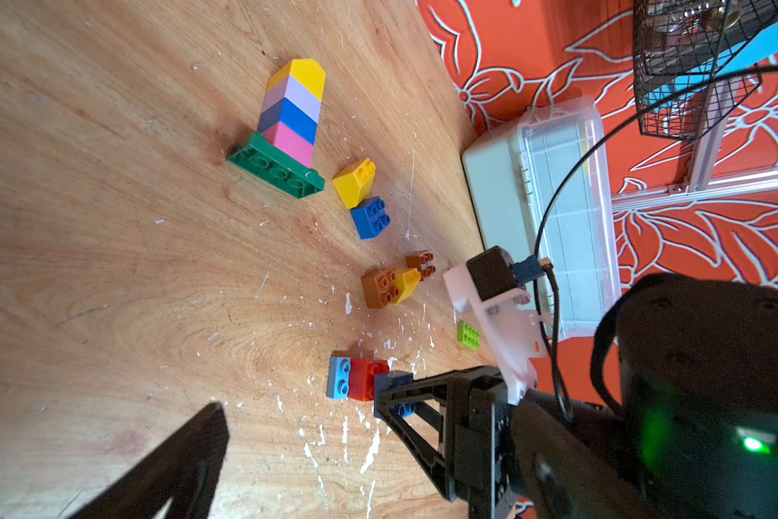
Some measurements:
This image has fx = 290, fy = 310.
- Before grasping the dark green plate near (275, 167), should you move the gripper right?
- no
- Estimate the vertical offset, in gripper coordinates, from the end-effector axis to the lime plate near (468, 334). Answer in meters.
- The up/down move of the end effector in its own frame that lines it up with the lime plate near (468, 334) is 0.245 m down.
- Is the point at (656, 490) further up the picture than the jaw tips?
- No.
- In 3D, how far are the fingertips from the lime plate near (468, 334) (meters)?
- About 0.429 m.
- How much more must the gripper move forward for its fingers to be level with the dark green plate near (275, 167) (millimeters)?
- Close to 149 mm.
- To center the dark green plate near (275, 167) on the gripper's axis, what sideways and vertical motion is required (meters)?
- Move the gripper 0.066 m left and 0.044 m up.
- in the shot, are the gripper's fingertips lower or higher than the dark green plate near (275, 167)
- In the shot, the gripper's fingertips appear lower than the dark green plate near (275, 167).
